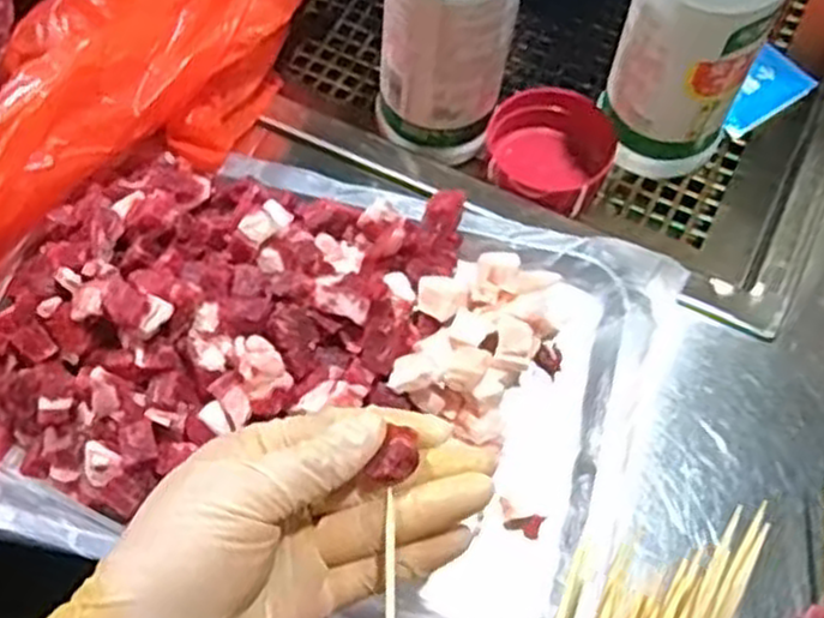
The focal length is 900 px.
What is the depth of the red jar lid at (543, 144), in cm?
47.4
